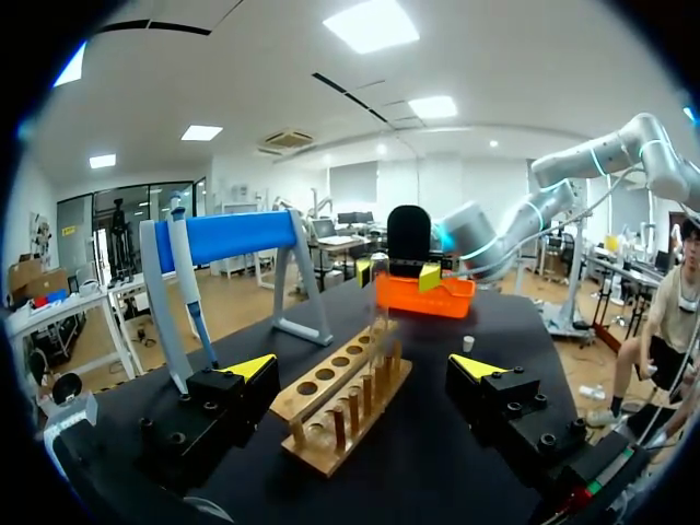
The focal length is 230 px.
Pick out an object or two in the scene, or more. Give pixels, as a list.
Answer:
- rack (345, 399)
- faint tube (380, 317)

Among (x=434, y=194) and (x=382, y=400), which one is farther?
(x=434, y=194)

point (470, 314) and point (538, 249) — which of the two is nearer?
point (470, 314)

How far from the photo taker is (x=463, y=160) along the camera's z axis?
438.9cm

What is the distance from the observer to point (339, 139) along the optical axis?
4001mm

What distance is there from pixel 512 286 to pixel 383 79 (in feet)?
11.111

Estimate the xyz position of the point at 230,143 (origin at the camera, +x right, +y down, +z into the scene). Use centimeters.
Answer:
(-246.5, -244.3, 333.8)

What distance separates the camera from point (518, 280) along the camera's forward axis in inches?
64.90

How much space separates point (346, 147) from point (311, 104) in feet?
6.030

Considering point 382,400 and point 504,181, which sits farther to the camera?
point 504,181

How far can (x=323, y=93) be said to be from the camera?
2.193 m

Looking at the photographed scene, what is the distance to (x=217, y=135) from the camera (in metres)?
2.799

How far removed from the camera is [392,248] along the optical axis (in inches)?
14.16

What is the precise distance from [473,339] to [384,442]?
0.890 ft

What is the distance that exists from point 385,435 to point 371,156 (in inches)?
223.23

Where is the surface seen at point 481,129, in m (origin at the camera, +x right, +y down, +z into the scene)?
(1.918, -2.314, 2.827)

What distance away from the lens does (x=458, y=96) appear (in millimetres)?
2105

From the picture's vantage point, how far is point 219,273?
4.300 metres
